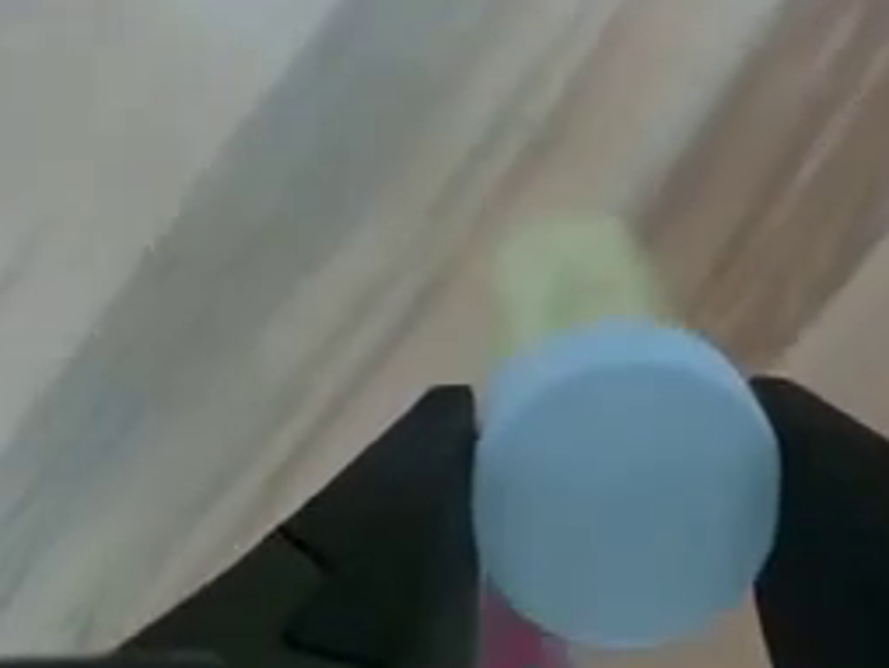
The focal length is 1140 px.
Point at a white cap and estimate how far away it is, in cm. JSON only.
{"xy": [631, 456], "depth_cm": 9.1}
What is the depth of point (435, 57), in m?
0.164
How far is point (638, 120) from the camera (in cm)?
16.8
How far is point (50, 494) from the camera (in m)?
0.174
